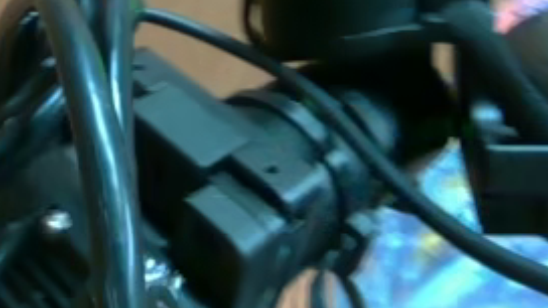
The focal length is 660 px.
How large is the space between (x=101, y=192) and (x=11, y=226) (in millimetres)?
89

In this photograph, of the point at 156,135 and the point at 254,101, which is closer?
the point at 156,135

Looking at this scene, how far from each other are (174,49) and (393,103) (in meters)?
0.63

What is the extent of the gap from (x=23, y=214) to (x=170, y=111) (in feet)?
0.14

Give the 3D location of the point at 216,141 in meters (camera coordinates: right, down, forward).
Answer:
(-0.014, -0.003, 0.159)

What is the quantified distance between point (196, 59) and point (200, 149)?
0.68m

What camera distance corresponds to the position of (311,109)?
199mm

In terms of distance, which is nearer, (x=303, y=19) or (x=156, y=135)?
(x=156, y=135)

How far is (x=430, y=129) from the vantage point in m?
0.22

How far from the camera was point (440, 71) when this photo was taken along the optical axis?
0.24m

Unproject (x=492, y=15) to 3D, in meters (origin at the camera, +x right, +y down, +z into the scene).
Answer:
(0.063, -0.042, 0.208)

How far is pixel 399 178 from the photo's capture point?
19.9cm

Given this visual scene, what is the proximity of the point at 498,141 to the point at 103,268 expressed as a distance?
15.1 cm

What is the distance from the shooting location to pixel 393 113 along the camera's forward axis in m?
0.22

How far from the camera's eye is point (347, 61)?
0.684 ft

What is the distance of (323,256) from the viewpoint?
0.19 metres

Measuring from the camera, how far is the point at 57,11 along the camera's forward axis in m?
0.08

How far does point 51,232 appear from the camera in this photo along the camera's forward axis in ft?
0.50

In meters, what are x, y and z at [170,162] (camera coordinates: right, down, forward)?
(-0.025, 0.002, 0.155)
